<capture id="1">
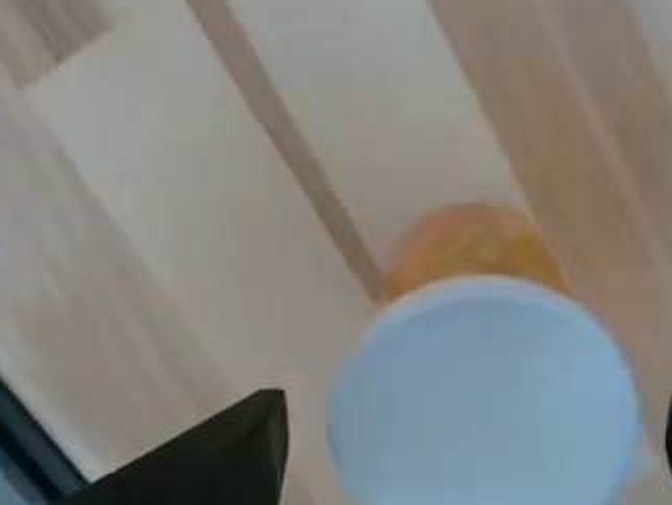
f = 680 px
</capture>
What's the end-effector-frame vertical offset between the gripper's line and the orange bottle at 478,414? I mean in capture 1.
6 millimeters up
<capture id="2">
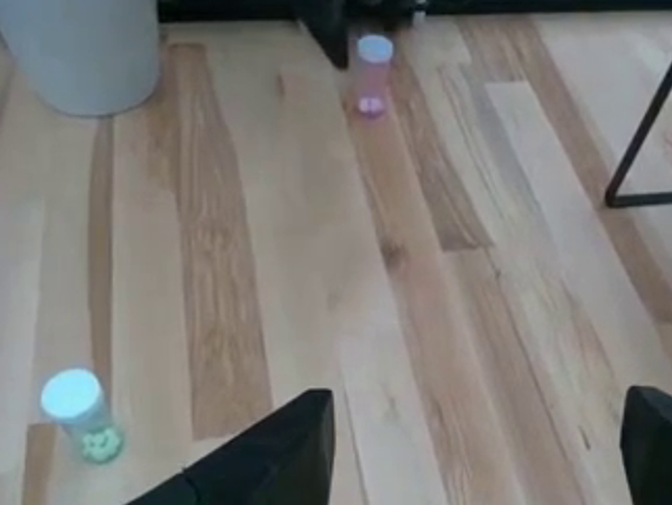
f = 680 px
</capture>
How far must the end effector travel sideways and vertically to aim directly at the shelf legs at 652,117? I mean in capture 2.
150 millimeters to the right, 11 millimeters up
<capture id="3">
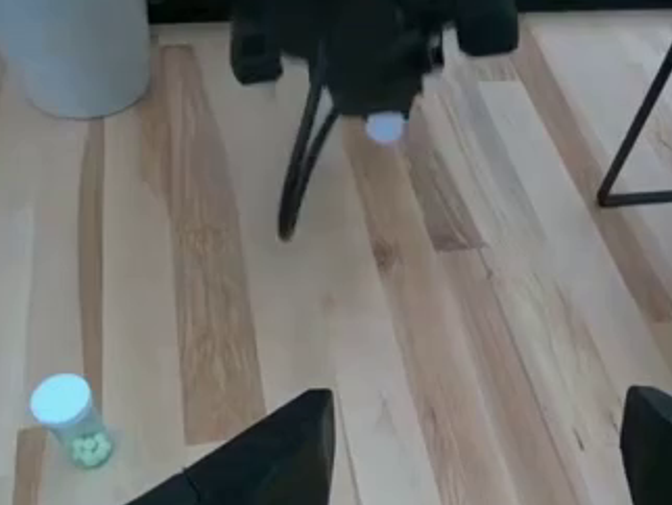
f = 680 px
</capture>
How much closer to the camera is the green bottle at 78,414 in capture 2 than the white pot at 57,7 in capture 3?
110 millimeters
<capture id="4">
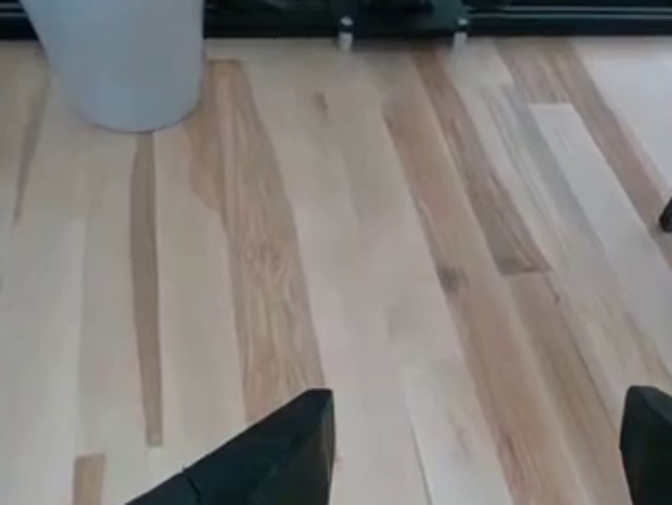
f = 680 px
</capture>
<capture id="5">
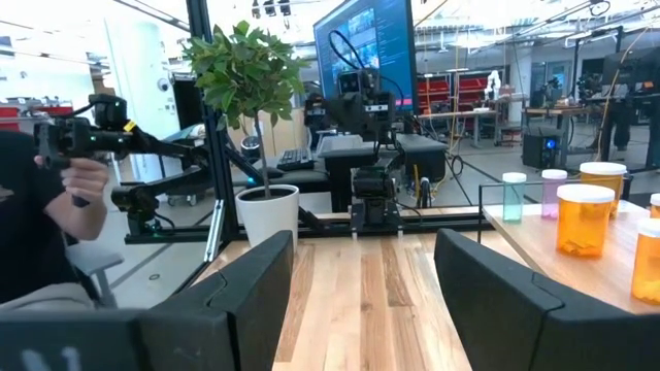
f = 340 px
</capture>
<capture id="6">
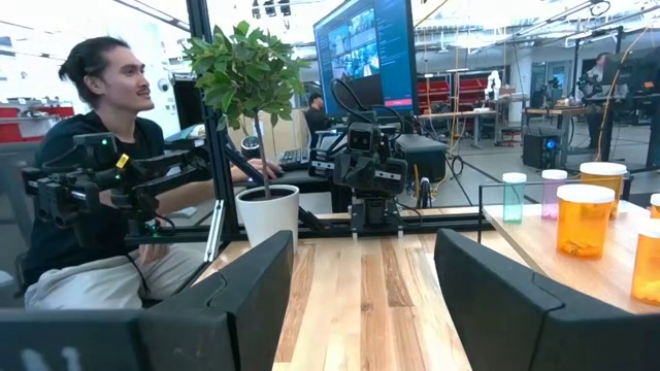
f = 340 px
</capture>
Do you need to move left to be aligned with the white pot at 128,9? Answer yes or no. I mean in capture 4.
Yes
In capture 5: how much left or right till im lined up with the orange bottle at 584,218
227 millimeters to the right
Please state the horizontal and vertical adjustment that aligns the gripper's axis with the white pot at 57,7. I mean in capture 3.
240 millimeters to the left, 82 millimeters up
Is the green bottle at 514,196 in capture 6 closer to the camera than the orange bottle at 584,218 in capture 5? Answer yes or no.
No
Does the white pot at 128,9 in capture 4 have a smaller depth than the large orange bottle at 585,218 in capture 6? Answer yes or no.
No
